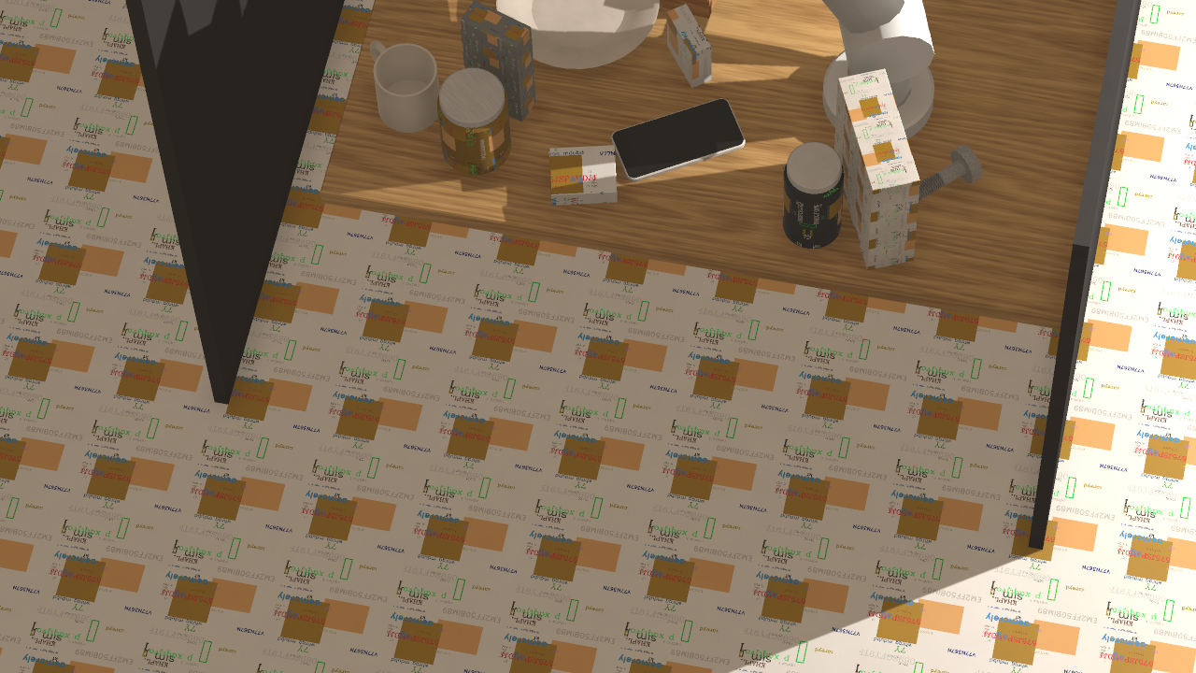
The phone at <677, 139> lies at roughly 5.31 metres from the camera.
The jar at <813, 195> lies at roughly 5.13 metres from the camera.
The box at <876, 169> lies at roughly 5.07 metres from the camera.
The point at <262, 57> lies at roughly 5.69 metres from the camera.
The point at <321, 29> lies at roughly 6.05 metres from the camera.
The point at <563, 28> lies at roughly 5.40 metres from the camera.
